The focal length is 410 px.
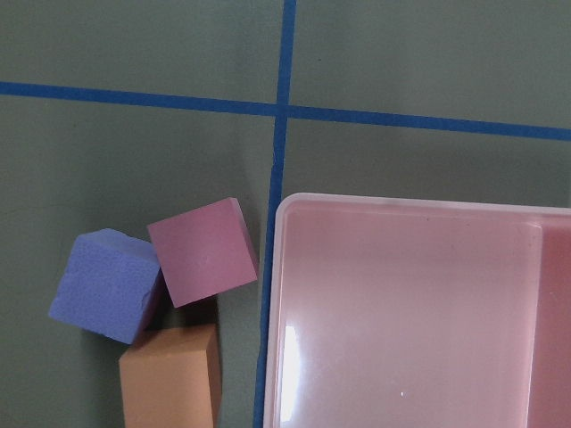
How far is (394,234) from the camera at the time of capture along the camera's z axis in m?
0.35

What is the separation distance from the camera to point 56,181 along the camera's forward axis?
0.33m

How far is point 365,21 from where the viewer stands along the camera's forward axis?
34.2cm

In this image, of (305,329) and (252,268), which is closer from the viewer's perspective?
(252,268)

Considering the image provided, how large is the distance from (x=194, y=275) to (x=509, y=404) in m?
0.30

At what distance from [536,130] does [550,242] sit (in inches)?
3.82

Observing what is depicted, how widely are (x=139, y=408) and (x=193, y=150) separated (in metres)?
0.20

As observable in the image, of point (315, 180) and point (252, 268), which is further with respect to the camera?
point (315, 180)

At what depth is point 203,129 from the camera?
1.109ft

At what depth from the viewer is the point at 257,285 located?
34.6 centimetres

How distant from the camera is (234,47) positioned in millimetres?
337

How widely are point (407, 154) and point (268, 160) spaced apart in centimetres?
11.7

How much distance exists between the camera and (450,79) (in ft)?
1.14

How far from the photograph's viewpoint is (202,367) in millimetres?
284

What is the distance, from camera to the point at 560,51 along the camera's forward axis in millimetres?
353

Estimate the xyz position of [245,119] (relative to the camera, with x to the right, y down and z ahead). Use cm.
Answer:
(-3.3, -7.7, 34.0)

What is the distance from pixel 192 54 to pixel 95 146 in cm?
10.8

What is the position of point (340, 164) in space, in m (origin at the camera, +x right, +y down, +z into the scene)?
(0.046, -0.040, 0.346)

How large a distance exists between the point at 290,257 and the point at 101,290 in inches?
5.75

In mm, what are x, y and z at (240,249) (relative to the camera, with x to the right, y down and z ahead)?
(-31, 25, 281)

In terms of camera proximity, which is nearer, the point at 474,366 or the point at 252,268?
the point at 252,268
